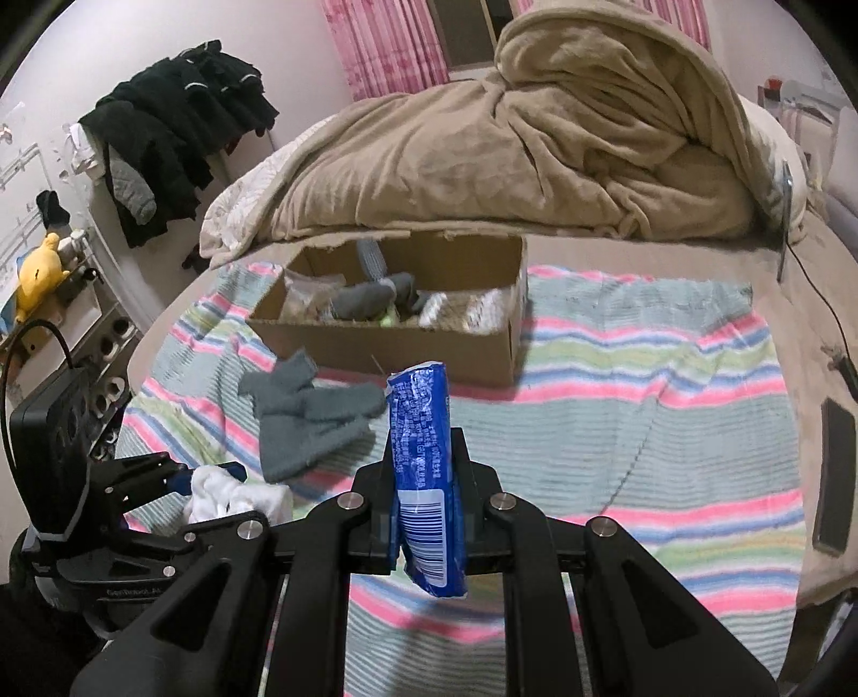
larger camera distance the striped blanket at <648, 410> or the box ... the box
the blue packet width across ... 1.5 centimeters
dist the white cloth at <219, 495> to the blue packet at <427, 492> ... 15.5 centimeters
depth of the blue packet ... 7.7 centimeters
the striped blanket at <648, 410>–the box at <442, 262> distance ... 22.8 centimeters
